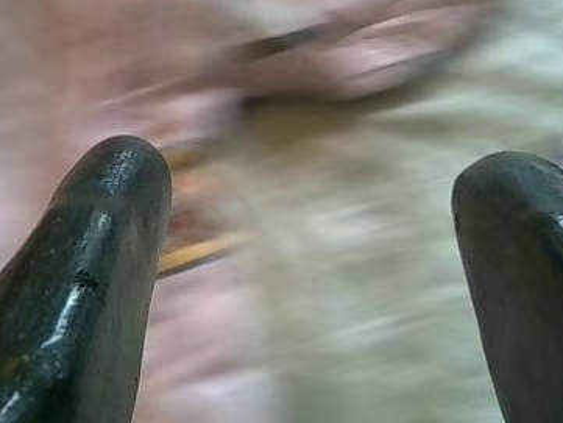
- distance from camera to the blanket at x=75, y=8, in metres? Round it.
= 0.30
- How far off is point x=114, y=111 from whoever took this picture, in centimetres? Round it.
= 30
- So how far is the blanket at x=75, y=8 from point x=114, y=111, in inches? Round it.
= 2
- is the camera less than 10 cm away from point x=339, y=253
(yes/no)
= no
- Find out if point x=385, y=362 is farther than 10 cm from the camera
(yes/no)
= yes
